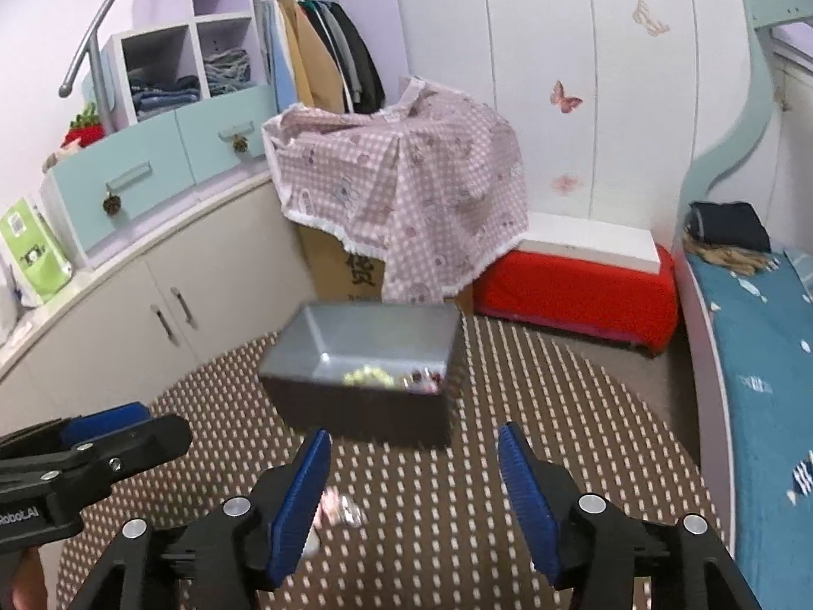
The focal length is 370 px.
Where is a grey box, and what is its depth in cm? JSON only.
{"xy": [326, 341], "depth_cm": 34.8}
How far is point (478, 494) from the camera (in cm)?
23.4
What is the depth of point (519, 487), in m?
0.093
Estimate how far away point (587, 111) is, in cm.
105.2
